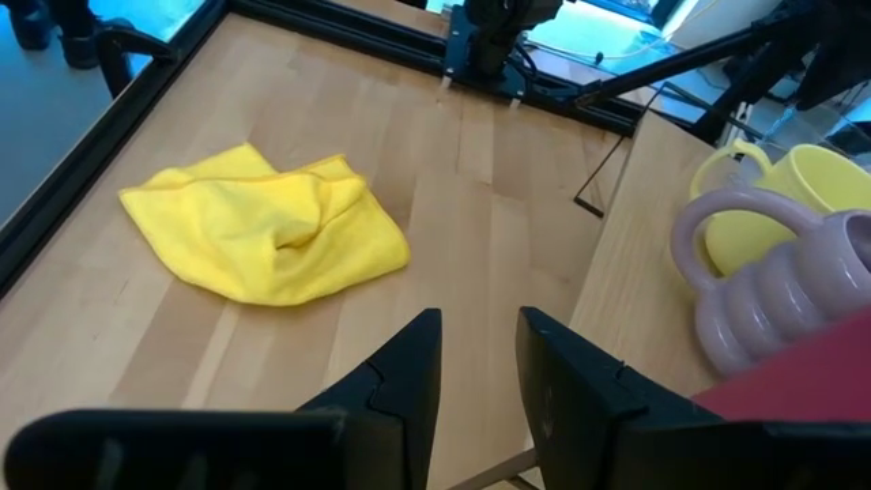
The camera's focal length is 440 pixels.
Does the yellow cloth measure less than 100 mm from side to side?
No
For this image, determine the depth of the purple mug.
Its depth is about 234 mm.
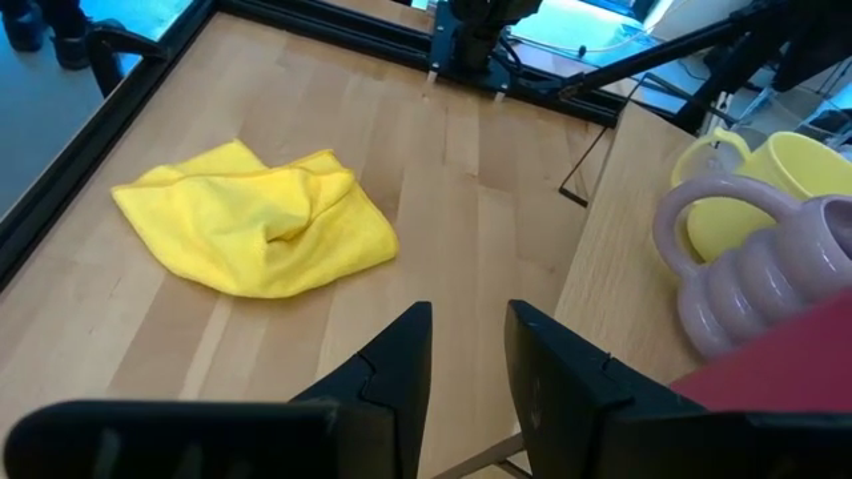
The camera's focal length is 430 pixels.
For this image, determine the depth of the yellow-green mug.
Its depth is about 317 mm.
